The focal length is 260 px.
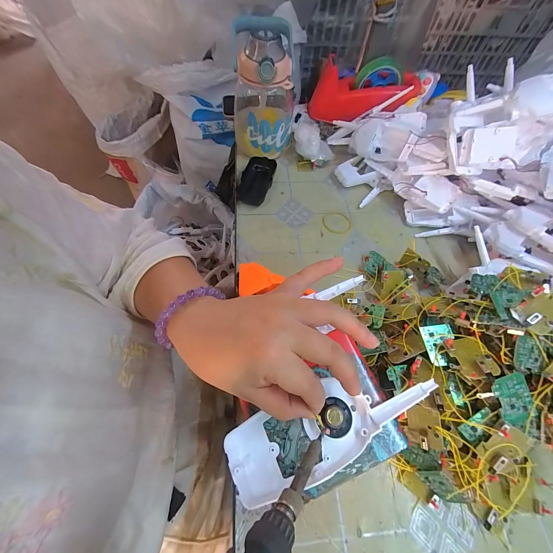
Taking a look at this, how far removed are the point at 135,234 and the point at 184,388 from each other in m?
0.208

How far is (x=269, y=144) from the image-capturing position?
1.605 ft

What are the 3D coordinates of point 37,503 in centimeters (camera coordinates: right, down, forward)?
(-15.1, 14.3, 16.5)

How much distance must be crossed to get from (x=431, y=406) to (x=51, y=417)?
0.315m

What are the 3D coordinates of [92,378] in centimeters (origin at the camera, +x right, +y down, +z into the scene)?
(-15.1, 8.4, 21.4)

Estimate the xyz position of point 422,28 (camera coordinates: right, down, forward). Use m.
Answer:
(0.456, -0.772, 0.814)

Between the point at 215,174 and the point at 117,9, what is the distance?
1.280 ft

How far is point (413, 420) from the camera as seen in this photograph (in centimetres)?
26.4

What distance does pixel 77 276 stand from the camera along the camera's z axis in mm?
227

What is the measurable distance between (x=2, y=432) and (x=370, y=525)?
311 millimetres

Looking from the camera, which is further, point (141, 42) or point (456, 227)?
point (141, 42)

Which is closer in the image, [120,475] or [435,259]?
[120,475]

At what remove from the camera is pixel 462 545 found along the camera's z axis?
0.247m

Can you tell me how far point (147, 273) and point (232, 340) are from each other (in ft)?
0.469

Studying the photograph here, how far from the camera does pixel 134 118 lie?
0.959 m

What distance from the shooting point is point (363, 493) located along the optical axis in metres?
0.264

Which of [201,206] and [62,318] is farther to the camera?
[201,206]

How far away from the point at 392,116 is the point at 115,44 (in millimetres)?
621

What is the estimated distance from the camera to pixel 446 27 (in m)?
0.903

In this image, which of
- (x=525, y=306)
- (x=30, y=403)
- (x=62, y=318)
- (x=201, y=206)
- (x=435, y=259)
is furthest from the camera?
(x=201, y=206)

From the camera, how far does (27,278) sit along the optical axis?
19.0cm

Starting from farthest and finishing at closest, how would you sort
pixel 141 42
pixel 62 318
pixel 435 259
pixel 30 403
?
1. pixel 141 42
2. pixel 435 259
3. pixel 62 318
4. pixel 30 403

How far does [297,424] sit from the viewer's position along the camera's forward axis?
0.690ft
